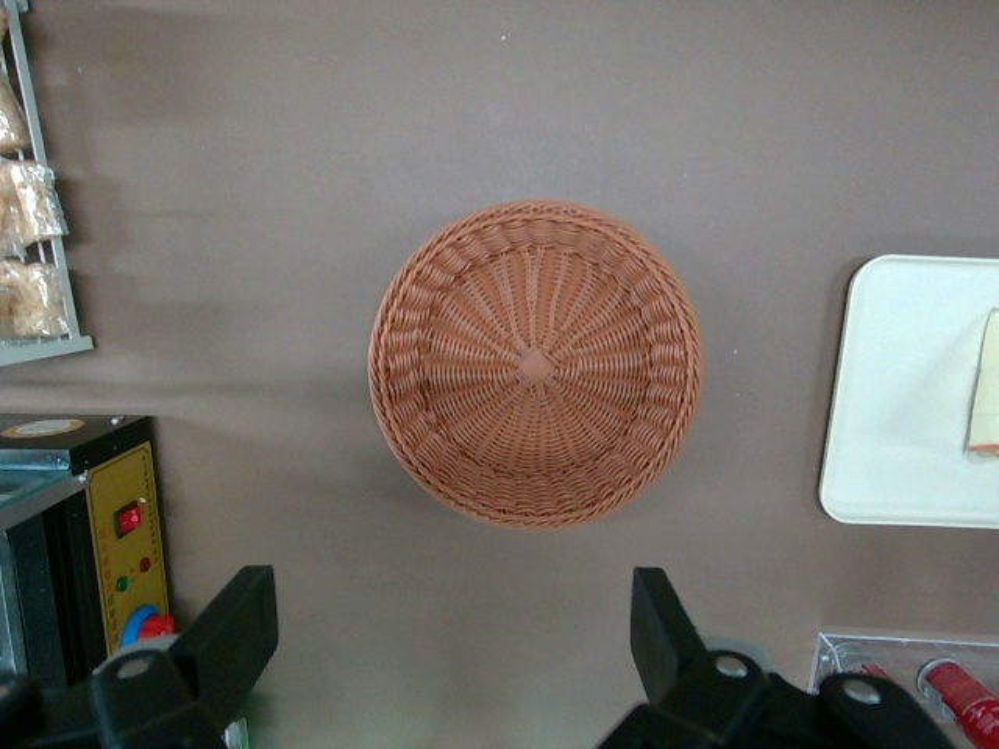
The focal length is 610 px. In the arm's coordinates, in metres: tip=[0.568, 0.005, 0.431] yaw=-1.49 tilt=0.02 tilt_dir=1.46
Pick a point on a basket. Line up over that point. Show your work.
Basket: pixel (536, 351)
Going straight down, the gripper lands at: (497, 366)
Error right in the image ≈ 0.036 m
Error up in the image ≈ 0.014 m
Image right, in the arm's axes = (cos(yaw), sin(yaw)) = (cos(-1.49), sin(-1.49)) = (0.081, -0.997)
Image up, in the arm's axes = (-sin(yaw), cos(yaw)) = (0.997, 0.081)
Move = error right × image right + error up × image up = 0.036 × (0.081, -0.997) + 0.014 × (0.997, 0.081) = (0.017, -0.035) m
Goal = tip + move = (0.568, 0.005) + (0.017, -0.035) = (0.585, -0.030) m
Distance to move = √(0.017² + (-0.035)²) = 0.039 m
Lined up before the move (within 0.02 m)? 0.039 ≥ 0.02, so no
